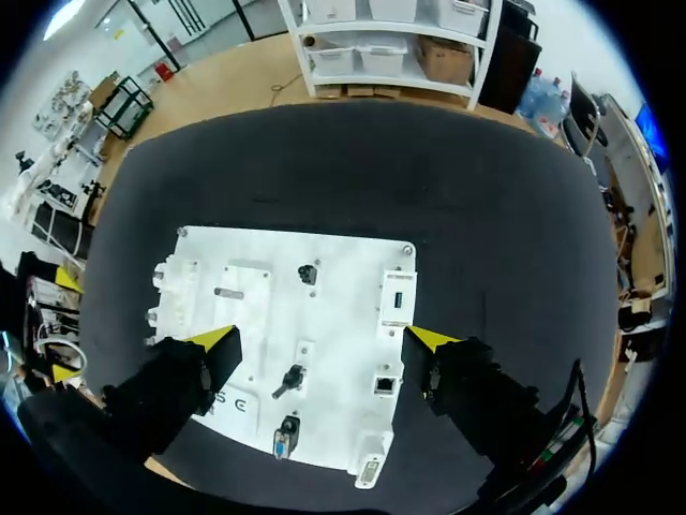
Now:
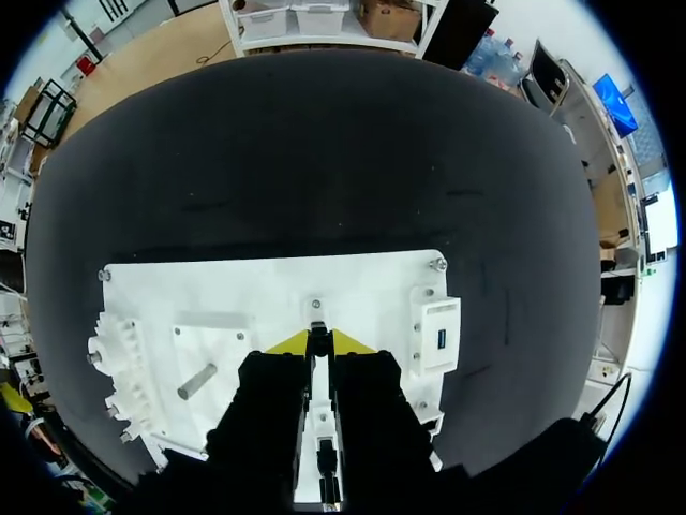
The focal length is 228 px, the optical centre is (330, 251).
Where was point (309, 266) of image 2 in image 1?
[319, 239]
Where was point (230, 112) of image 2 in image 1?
[288, 141]
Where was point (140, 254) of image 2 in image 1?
[213, 221]
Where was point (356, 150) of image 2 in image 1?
[364, 173]
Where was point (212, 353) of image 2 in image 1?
[244, 284]
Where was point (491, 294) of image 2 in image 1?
[462, 288]
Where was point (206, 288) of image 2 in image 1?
[253, 244]
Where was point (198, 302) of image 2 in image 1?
[245, 252]
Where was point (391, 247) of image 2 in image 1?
[376, 236]
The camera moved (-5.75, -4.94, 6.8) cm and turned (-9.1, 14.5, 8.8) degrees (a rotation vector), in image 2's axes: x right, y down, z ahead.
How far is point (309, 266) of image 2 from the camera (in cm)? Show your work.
Match in image 1: (319, 239)
Lens distortion: small
Without the rotation = (319, 239) rotated by (9.1, -14.5, -8.8) degrees = (254, 207)
Parallax in y = 207 − 266 = -59 px
Pixels from centre = 207 − 251 = -44 px
Depth = (focal length × move down − pixels from centre × move ahead) ÷ parallax = (228 × (-4.94) − (-44) × 6.8) ÷ (-59) = (-1126.32 − (-299.2)) ÷ (-59) = -827.12 ÷ (-59) = 14.0 cm
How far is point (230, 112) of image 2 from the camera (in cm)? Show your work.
Match in image 1: (288, 141)
Lens distortion: too large to triangulate
Depth ≈ 15.6 cm
